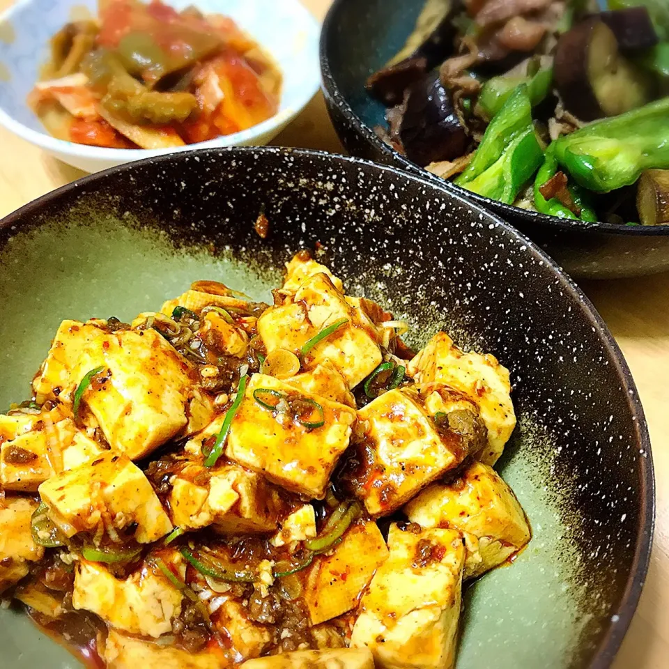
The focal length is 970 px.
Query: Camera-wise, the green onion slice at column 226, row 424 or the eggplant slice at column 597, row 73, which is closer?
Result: The green onion slice is closer to the camera.
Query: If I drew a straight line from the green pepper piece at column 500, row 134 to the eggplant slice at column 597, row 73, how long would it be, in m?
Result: Around 0.041 meters, point to point.
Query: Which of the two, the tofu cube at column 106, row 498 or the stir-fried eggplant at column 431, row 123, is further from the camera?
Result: The stir-fried eggplant, by depth.
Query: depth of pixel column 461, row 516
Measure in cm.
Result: 24.3 centimeters, roughly.
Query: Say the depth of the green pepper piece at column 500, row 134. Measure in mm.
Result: Its depth is about 318 millimeters.
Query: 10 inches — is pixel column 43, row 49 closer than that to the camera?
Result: No.
